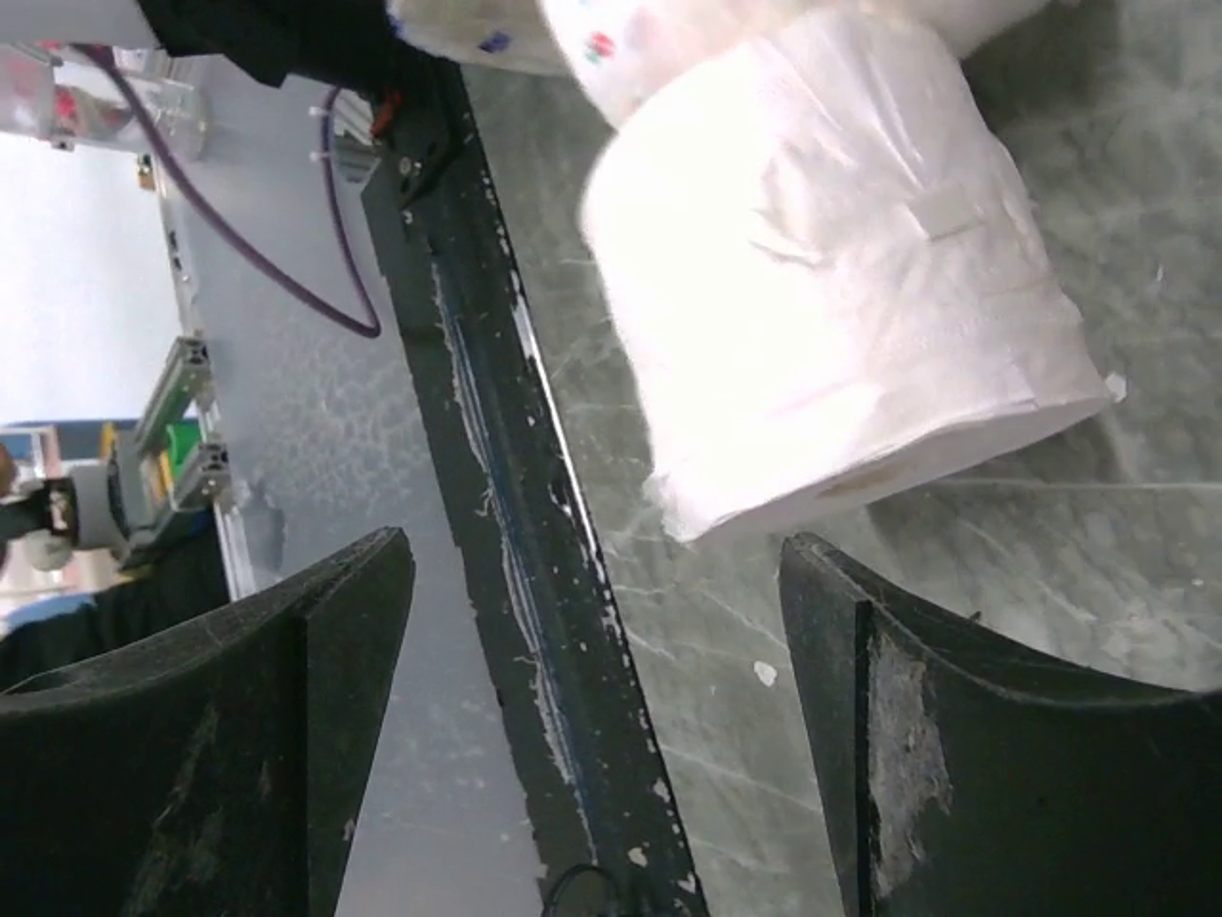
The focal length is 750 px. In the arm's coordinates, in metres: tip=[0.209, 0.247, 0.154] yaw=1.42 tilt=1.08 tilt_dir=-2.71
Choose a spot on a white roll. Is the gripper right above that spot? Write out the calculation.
White roll: pixel (846, 323)
Going straight down, the gripper lands at: (716, 521)
Gap right in the picture ≈ 0.030 m
Gap up in the picture ≈ 0.043 m
Picture right, in the arm's axes = (cos(yaw), sin(yaw)) = (cos(1.42), sin(1.42)) = (0.150, 0.989)
Picture up, in the arm's axes = (-sin(yaw), cos(yaw)) = (-0.989, 0.150)
Move = gap right · picture right + gap up · picture up = 0.030 · (0.150, 0.989) + 0.043 · (-0.989, 0.150) = (-0.038, 0.036) m
Target = tip + move = (0.209, 0.247) + (-0.038, 0.036) = (0.171, 0.283) m
Distance to move = √((-0.038)² + 0.036²) = 0.052 m
Lined up (within 0.02 m)? 0.052 ≥ 0.02, so no
